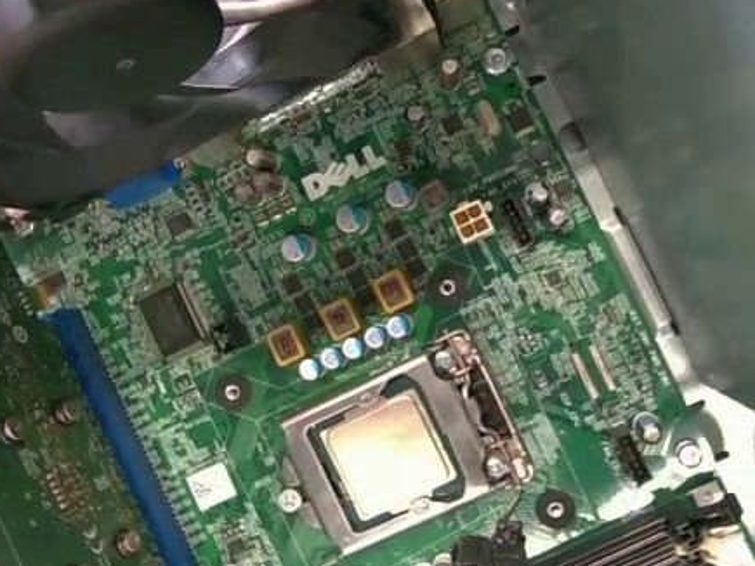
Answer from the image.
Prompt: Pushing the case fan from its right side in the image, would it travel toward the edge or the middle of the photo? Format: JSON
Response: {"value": "the edge"}

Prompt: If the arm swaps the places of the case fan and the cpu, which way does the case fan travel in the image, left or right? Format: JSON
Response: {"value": "right"}

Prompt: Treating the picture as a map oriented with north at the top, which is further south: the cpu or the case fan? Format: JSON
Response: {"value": "the cpu"}

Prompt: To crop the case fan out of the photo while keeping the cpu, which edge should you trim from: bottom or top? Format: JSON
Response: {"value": "top"}

